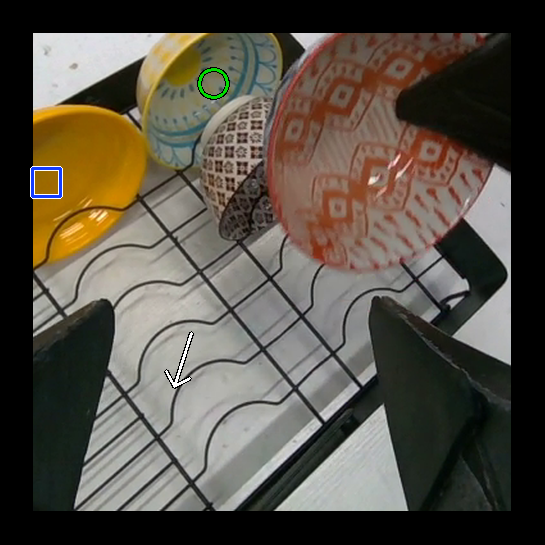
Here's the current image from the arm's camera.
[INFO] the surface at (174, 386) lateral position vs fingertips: 6 cm left.
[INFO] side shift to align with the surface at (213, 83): 4 cm left.
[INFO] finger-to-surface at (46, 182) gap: 24 cm.
